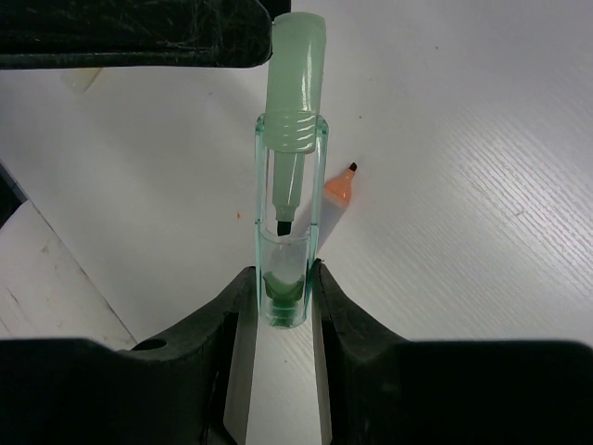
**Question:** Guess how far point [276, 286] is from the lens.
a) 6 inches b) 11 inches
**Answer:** a)

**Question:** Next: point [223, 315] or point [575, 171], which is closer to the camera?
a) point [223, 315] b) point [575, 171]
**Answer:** a)

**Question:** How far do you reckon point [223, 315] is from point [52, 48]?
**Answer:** 3 inches

